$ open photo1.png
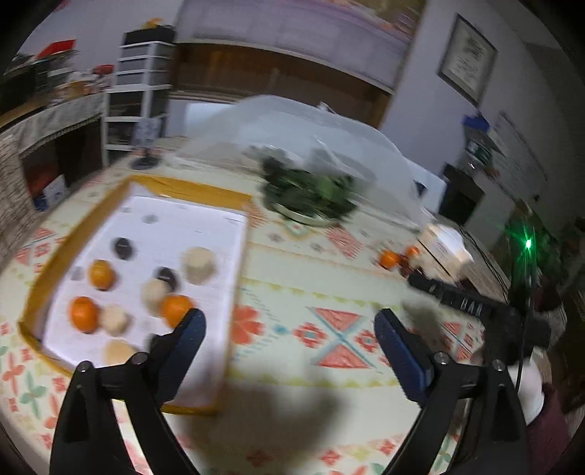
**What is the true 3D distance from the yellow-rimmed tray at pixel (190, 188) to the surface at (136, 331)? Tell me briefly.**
Estimated: 0.242 m.

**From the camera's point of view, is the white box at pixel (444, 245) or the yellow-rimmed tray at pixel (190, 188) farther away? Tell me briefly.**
That's the white box.

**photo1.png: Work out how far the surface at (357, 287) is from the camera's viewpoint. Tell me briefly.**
Around 0.324 m.

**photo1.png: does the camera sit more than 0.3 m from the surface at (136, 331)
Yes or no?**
no

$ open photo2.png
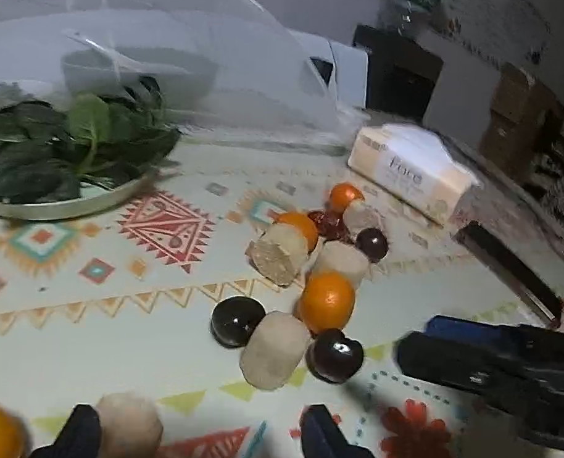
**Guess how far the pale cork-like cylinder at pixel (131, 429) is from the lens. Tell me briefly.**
Estimated at 0.125 m.

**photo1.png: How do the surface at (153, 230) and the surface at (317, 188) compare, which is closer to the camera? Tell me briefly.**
Should be the surface at (153, 230).

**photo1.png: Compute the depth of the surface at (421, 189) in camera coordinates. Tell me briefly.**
0.672 m or so.

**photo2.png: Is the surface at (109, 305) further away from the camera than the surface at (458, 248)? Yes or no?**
no

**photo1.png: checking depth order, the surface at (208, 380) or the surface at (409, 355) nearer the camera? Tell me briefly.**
Pretty sure it's the surface at (409, 355).

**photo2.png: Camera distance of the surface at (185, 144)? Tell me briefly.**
That's 0.395 m.

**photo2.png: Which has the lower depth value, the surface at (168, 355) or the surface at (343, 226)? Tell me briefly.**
The surface at (168, 355), it seems.

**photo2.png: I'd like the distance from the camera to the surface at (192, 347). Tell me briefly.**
Estimated at 0.188 m.

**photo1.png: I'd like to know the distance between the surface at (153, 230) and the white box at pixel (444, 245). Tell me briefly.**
That's roughly 0.591 m.

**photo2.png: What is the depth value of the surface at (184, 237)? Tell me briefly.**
The surface at (184, 237) sits about 0.262 m away.

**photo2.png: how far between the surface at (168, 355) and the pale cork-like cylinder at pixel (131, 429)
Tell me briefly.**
About 0.056 m.

